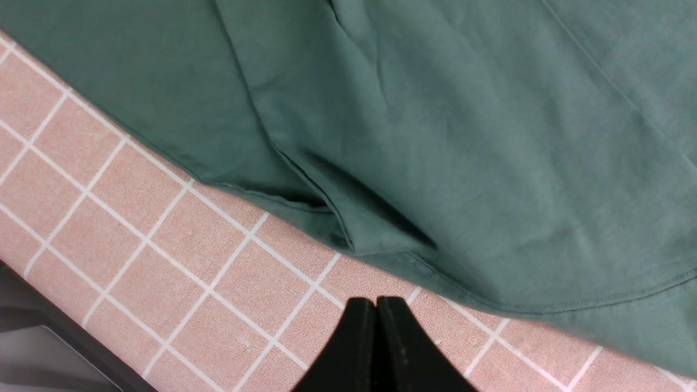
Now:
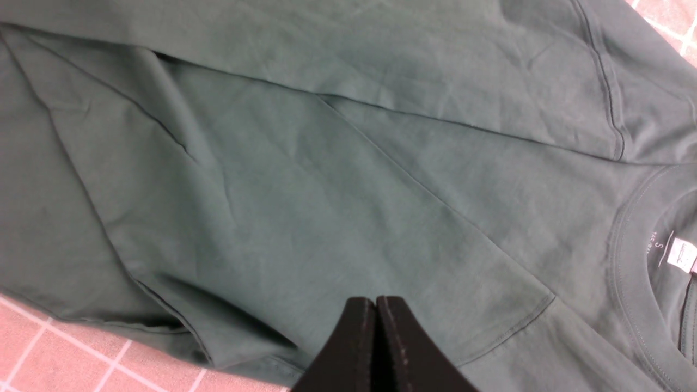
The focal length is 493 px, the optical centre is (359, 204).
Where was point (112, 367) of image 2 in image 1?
[247, 238]
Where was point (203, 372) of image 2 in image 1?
[337, 257]
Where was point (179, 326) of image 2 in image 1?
[320, 205]
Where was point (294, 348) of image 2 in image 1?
[435, 249]
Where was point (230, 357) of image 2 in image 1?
[370, 245]
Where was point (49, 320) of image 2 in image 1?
[190, 181]
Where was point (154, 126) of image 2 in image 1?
out of view
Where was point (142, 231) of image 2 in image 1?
[288, 100]
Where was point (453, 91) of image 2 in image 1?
out of view
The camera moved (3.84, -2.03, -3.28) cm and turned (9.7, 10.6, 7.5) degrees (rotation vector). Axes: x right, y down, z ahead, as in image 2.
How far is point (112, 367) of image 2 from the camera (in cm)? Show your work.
Same point in image 1: (247, 238)
Lens distortion: small
With the camera's turn undone = (247, 238) rotated by (-9.7, -10.6, -7.5) degrees = (152, 351)
Parallax in x = 152 - 112 = 40 px
Pixels from centre = 152 - 359 = -207 px
Depth = (focal length · move right - pixels from centre · move ahead) / parallax = (493 · 3.84 - (-207) · (-3.28)) / 40 = (1893.12 - 678.96) / 40 = 1214.16 / 40 = 30.4 cm
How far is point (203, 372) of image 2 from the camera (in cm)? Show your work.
Same point in image 1: (337, 257)
Lens distortion: small
With the camera's turn undone = (337, 257) rotated by (-9.7, -10.6, -7.5) degrees = (255, 355)
Parallax in x = 255 - 203 = 52 px
Pixels from centre = 255 - 359 = -104 px
Depth = (focal length · move right - pixels from centre · move ahead) / parallax = (493 · 3.84 - (-104) · (-3.28)) / 52 = (1893.12 - 341.12) / 52 = 1552 / 52 = 29.8 cm
